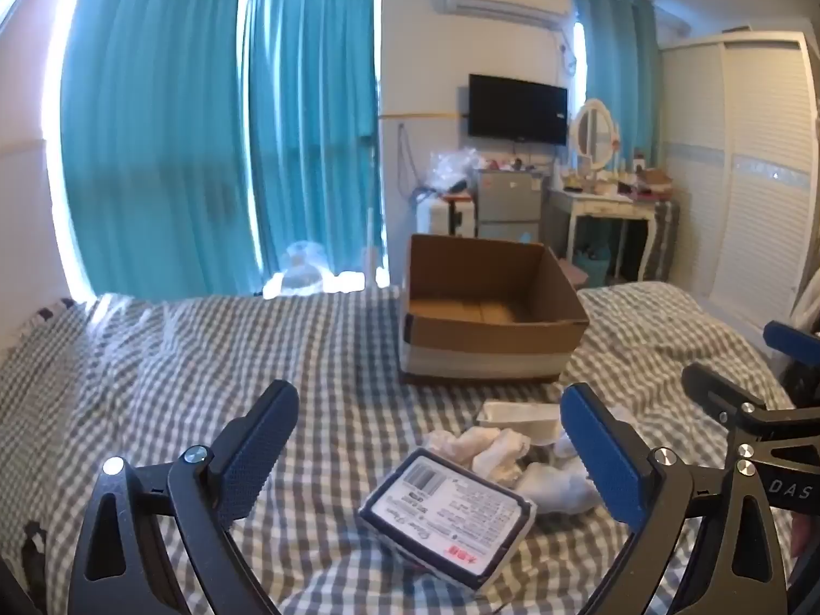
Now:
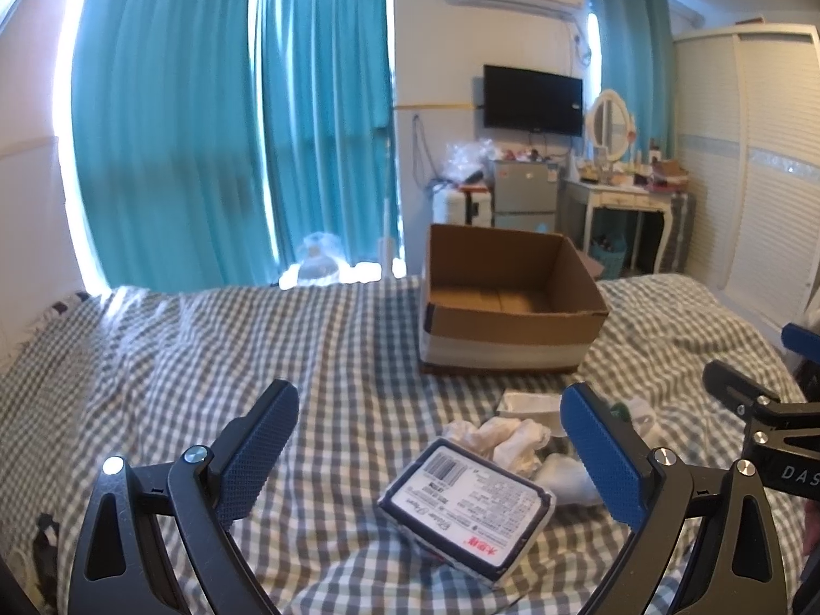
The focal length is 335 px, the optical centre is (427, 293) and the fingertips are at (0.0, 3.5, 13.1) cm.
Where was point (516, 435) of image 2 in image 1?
[495, 445]
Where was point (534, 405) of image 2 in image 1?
[514, 415]
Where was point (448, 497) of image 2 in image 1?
[427, 507]
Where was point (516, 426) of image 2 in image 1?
[495, 435]
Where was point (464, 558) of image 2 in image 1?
[445, 567]
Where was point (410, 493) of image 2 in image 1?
[390, 502]
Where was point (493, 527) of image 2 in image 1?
[473, 536]
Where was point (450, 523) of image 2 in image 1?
[430, 532]
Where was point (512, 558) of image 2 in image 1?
[492, 567]
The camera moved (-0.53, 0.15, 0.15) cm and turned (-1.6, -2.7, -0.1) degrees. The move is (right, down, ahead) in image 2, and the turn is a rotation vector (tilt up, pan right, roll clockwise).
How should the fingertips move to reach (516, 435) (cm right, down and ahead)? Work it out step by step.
Same point in image 1: (495, 445)
Lens distortion: small
Without the rotation = (495, 445) rotated by (1.6, 2.7, 0.1) degrees = (510, 436)
Parallax in x = 510 - 516 = -6 px, too small to triangulate
Estimated depth ~ 25.5 cm
Right of the camera ~ 7.4 cm
Down from the camera ~ 11.9 cm
Offset = (right, down, depth) - fingertips = (7.4, 11.9, 25.5) - (0.0, 3.5, 13.1) = (7.4, 8.4, 12.4) cm
Between the fingers? no
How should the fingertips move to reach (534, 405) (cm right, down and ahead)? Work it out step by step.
Same point in image 1: (514, 415)
Lens distortion: small
Without the rotation = (514, 415) rotated by (1.6, 2.7, 0.1) degrees = (530, 406)
Parallax in x = 530 - 534 = -4 px, too small to triangulate
Estimated depth ~ 32.6 cm
Right of the camera ~ 11.3 cm
Down from the camera ~ 11.9 cm
Offset = (right, down, depth) - fingertips = (11.3, 11.9, 32.6) - (0.0, 3.5, 13.1) = (11.3, 8.4, 19.5) cm
Between the fingers? no
